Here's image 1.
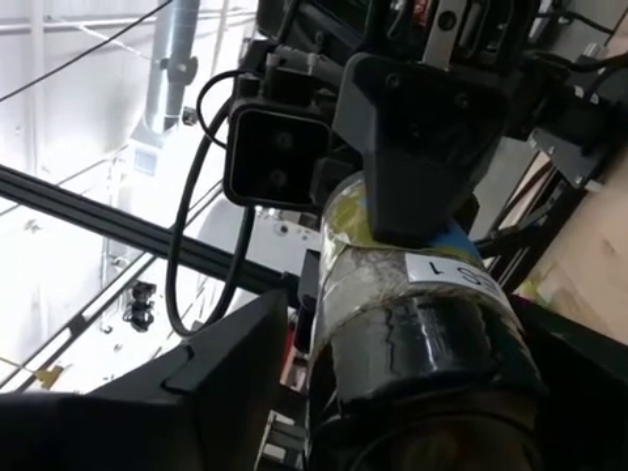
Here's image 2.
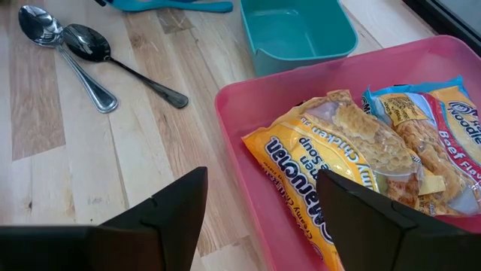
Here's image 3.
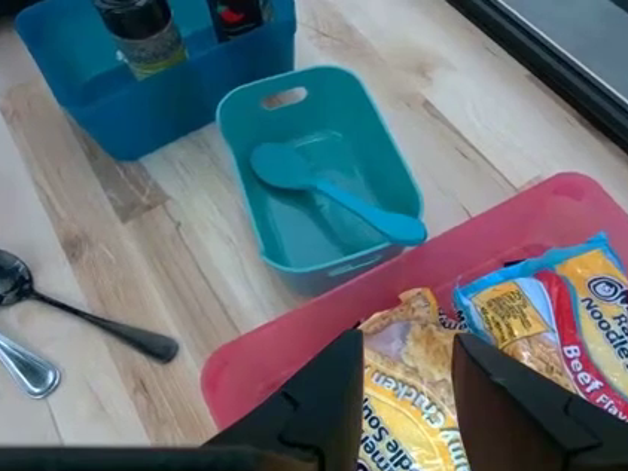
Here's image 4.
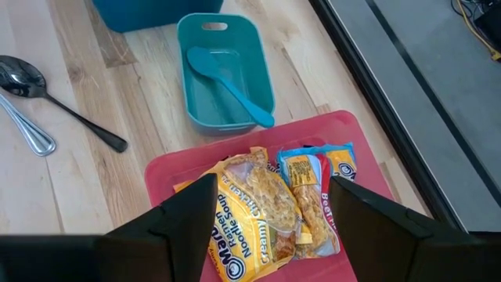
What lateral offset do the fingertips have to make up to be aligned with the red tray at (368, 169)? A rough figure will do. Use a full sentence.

The lateral offset of the red tray at (368, 169) from the gripper fingertips is 5 inches to the right.

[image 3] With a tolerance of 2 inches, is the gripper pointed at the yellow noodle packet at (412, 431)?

No.

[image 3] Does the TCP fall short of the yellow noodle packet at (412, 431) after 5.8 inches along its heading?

No.

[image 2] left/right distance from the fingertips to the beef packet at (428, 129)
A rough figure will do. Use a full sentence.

Compared with the fingertips, the beef packet at (428, 129) sits off to the side by 6 inches to the right.

